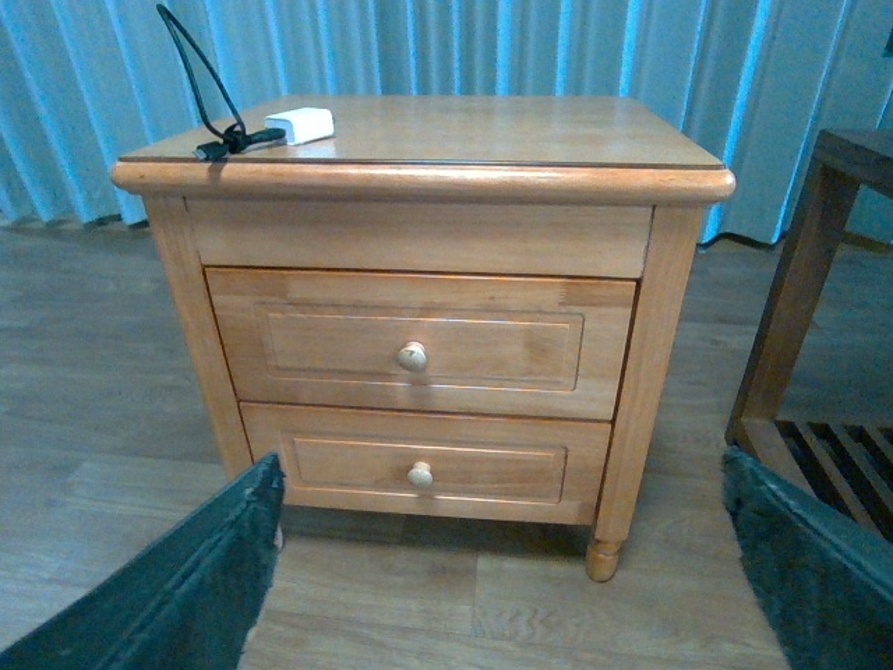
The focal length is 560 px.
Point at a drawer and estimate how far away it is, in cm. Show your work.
Location: (512, 345)
Opposite edges: (219, 332), (623, 350)
Size in pixels = sqrt((623 - 219)**2 + (350 - 332)**2) = 404 px
Physical size ~ 36.9 cm
Depth = focal length * physical size / size in pixels = 560 * 36.9 / 404 = 51.1 cm
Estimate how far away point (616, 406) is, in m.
0.524
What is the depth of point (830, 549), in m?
0.072
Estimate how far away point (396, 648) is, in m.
0.603
